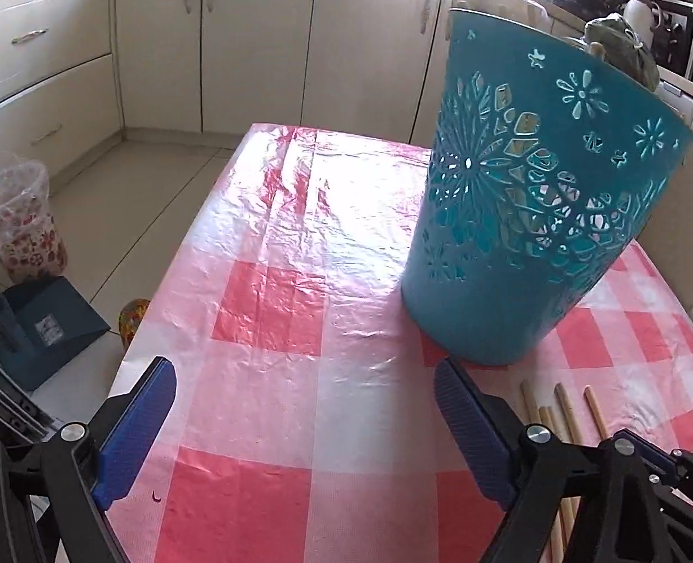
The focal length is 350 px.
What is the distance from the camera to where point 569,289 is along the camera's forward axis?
132 millimetres

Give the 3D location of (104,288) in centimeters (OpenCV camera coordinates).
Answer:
(-55.7, 2.3, 66.5)

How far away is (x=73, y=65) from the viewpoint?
2.269 ft

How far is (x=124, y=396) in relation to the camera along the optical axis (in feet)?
0.263

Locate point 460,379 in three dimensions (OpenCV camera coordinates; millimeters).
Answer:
(36, 31, 102)

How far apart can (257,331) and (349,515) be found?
0.322 ft

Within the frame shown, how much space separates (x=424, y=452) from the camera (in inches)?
5.58

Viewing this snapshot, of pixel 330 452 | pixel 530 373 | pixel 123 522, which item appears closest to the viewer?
pixel 123 522

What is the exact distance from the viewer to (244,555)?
94mm

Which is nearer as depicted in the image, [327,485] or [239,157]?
[327,485]

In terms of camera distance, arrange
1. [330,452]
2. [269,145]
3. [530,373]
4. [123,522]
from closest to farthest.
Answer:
1. [123,522]
2. [330,452]
3. [530,373]
4. [269,145]

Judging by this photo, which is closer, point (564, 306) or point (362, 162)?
point (564, 306)

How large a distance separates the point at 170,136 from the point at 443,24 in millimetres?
1047

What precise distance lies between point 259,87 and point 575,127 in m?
1.128

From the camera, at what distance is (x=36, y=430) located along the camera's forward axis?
371mm

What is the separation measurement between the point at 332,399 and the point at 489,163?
119 mm

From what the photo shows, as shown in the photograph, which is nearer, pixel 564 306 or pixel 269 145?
pixel 564 306

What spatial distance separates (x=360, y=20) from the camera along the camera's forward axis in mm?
809

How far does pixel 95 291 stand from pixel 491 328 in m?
0.813

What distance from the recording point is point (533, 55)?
8.1 centimetres

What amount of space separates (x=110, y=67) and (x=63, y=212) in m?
0.585

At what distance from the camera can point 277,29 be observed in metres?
0.839

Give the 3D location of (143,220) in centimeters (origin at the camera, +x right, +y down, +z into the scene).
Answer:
(-56.5, -17.0, 84.4)
